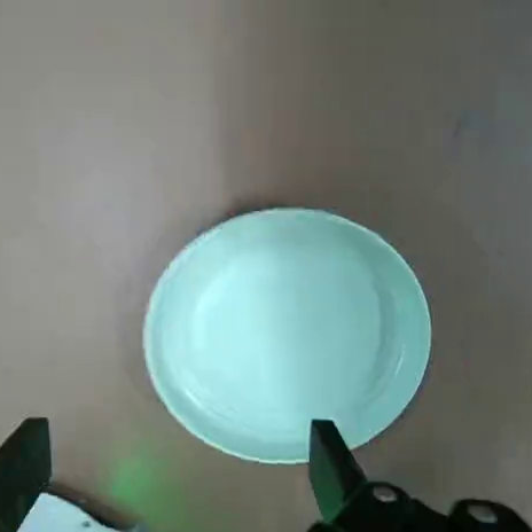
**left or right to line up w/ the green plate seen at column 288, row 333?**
Confirmed: right.

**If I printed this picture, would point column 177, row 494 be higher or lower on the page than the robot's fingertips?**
Point column 177, row 494 is lower in the picture.

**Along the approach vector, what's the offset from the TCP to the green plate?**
Looks like 166 millimetres.

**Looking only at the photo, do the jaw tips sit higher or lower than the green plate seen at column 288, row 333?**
In the photo, the jaw tips appear lower than the green plate seen at column 288, row 333.

